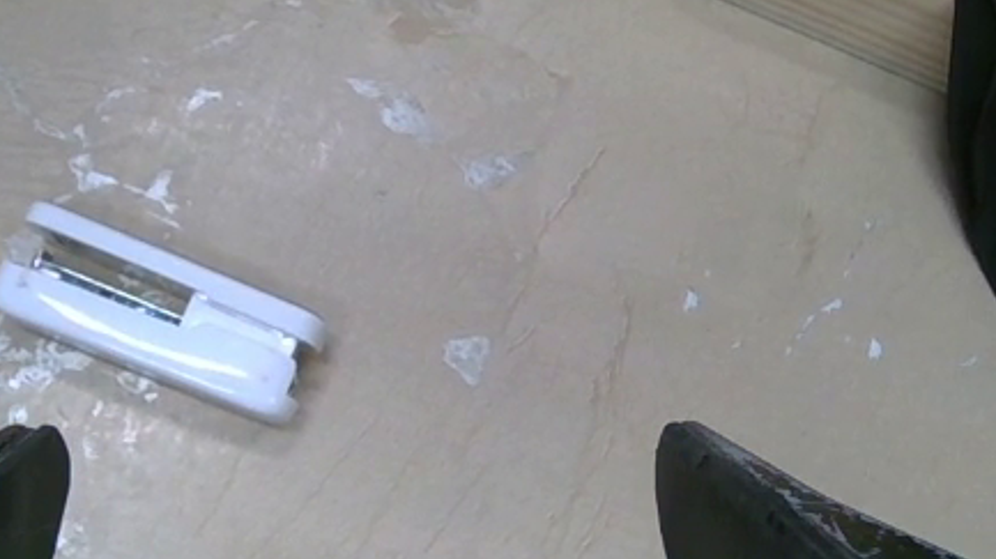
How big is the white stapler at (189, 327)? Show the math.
Real size ≈ 9.1 cm
Endpoints: (32, 262), (295, 372)
Size in pixels = √((295 − 32)² + (372 − 262)²) = 285 px
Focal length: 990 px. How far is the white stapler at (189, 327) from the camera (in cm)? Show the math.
Depth = focal length × real size / size in pixels = 990 × 9.1 / 285 = 31.6 cm
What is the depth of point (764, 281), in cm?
36.4
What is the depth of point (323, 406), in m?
0.34
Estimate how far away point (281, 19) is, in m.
0.37
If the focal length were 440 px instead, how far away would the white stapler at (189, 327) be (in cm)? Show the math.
Depth = focal length × real size / size in pixels = 440 × 9.1 / 285 = 14.0 cm
